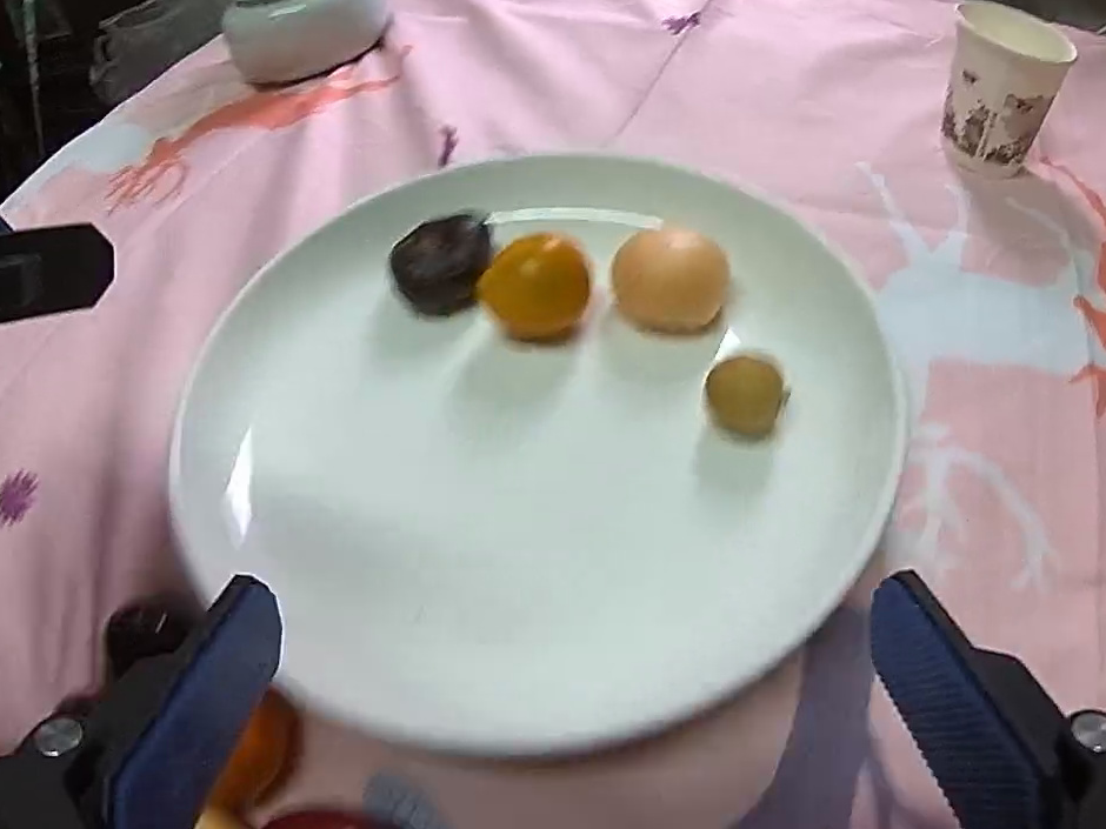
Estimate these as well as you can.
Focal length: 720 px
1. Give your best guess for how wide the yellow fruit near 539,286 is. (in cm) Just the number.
4.2
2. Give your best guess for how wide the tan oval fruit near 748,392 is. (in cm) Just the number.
2.7
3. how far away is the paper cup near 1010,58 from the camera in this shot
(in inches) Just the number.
11.3
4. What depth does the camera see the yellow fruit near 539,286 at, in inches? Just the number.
10.6
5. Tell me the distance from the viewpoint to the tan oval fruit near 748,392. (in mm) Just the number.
230
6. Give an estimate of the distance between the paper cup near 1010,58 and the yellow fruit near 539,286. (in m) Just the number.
0.262
